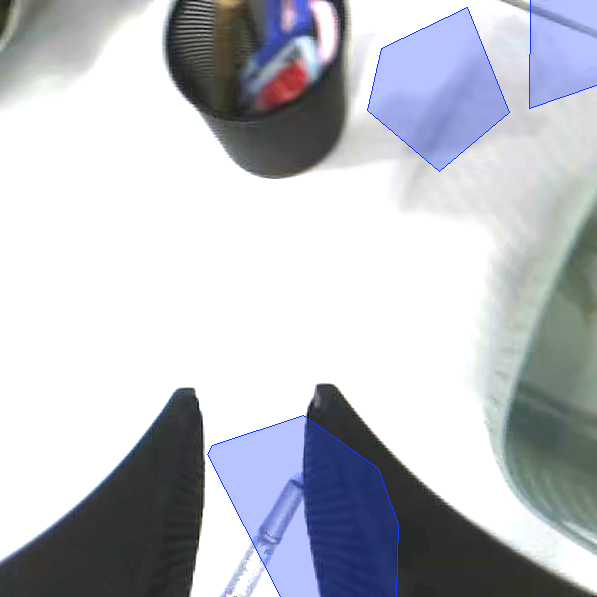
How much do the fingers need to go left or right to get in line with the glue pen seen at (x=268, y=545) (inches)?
right 0.5 in
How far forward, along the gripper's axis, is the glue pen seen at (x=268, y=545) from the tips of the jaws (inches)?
5.6 in
